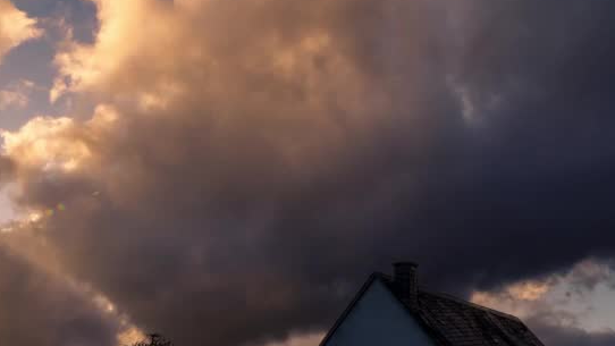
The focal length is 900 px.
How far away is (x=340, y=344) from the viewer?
38.1 metres

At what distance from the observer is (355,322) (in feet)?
125

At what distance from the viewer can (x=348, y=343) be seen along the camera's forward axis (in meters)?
38.0

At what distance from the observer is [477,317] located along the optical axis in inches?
1687

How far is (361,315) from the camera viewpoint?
3814 cm
